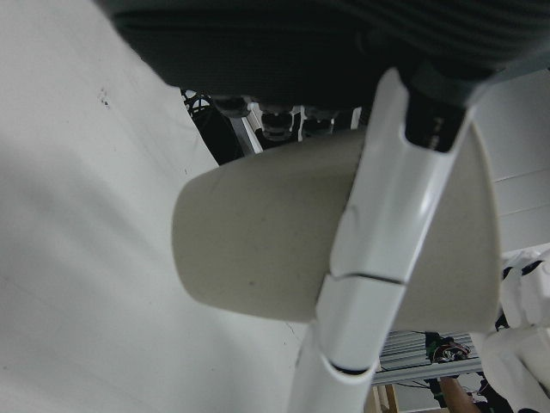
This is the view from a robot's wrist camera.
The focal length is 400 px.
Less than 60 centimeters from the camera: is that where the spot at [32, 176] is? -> yes
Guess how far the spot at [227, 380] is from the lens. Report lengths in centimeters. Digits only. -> 48.2
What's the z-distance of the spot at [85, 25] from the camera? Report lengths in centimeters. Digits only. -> 39.4
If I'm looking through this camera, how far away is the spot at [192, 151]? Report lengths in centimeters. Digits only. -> 55.0
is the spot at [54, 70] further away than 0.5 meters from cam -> no
